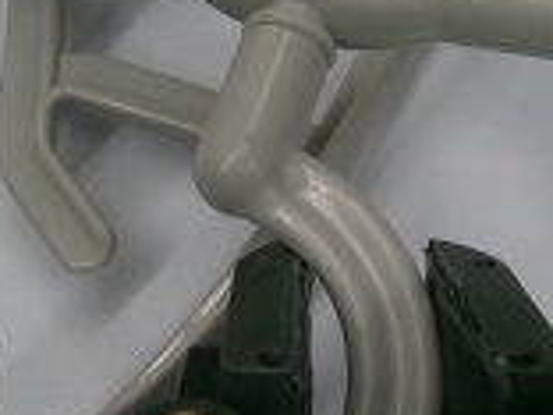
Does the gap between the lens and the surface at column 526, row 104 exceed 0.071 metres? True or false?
true
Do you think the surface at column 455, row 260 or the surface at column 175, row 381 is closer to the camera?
the surface at column 455, row 260
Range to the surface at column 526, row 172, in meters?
0.138 metres
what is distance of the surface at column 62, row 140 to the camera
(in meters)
0.148 metres
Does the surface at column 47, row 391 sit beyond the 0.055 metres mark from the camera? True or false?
true
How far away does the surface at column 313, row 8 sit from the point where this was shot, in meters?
0.097 metres
